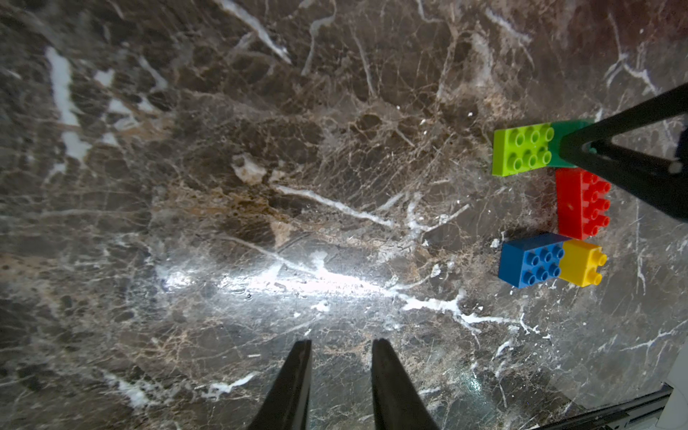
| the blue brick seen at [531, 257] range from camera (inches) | 7.6 |
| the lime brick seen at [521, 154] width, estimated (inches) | 1.3 |
